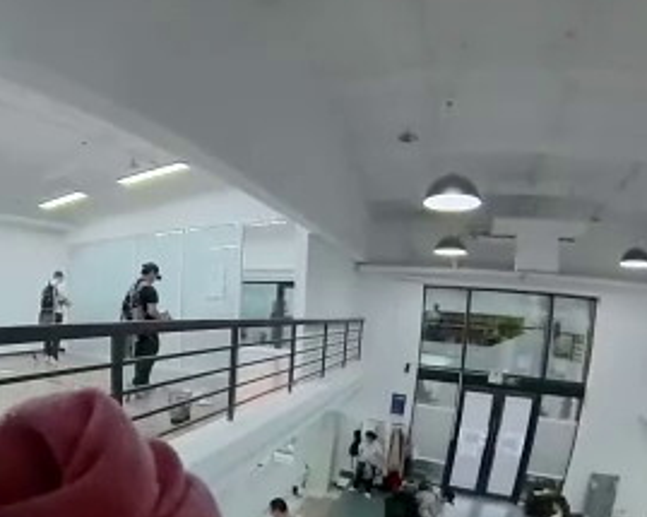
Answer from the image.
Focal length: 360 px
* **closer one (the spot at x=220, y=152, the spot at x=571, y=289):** The spot at x=220, y=152
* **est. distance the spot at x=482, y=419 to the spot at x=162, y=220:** 23ft
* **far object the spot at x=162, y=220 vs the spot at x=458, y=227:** The spot at x=458, y=227
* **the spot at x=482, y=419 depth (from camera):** 22ft
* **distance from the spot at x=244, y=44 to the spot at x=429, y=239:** 18ft
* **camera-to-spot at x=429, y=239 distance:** 24ft
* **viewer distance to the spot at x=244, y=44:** 9ft
